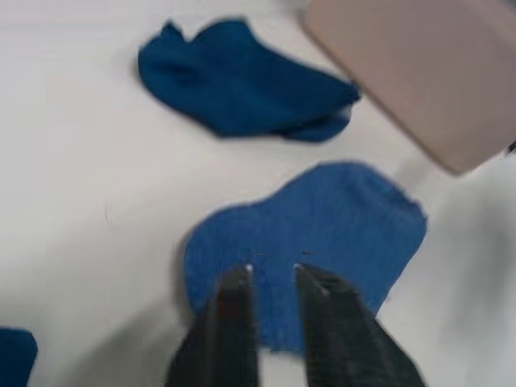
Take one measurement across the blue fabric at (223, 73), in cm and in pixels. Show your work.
Real size ≈ 13.6 cm
Edge pixels: (158, 35), (332, 136)
Size in the image = √((332 - 158)² + (136 - 35)²) = 201 px
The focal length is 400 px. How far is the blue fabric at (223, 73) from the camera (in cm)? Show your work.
Distance from the camera = focal length · real size / size in the image = 400 · 13.6 / 201 = 27.1 cm
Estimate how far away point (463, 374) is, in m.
0.203
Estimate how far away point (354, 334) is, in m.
0.067
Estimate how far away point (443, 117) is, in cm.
33.4
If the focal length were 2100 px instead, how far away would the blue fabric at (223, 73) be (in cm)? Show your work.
Distance from the camera = focal length · real size / size in the image = 2100 · 13.6 / 201 = 142.1 cm
